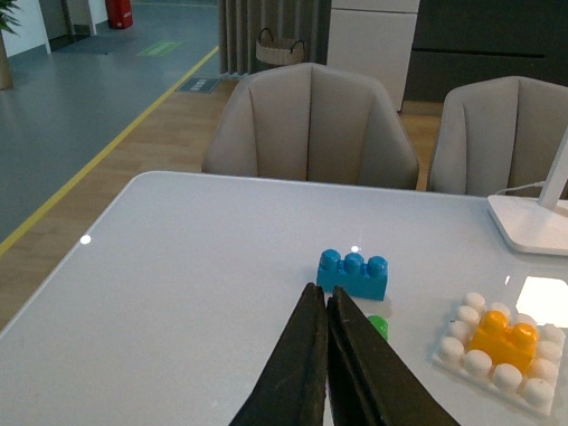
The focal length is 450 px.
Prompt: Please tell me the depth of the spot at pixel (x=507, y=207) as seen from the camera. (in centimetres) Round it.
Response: about 81 centimetres

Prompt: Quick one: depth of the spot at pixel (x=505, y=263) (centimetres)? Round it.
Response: about 71 centimetres

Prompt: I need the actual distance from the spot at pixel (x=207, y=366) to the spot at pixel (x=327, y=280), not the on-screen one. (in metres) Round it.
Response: about 0.19 metres

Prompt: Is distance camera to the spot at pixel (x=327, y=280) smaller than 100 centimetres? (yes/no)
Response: yes

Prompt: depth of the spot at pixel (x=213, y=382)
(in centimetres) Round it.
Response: about 50 centimetres

